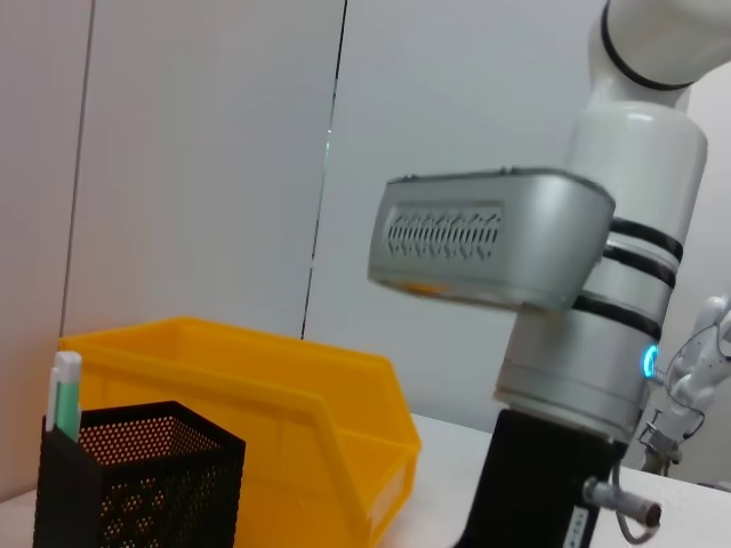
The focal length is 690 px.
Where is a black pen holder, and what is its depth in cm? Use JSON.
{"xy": [149, 480], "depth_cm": 30.3}
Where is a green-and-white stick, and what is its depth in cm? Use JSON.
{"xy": [63, 394], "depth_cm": 32.2}
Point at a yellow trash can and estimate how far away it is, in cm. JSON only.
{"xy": [287, 389], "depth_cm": 40.2}
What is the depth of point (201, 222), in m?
0.638
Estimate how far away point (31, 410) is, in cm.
48.8
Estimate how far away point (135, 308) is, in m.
0.572
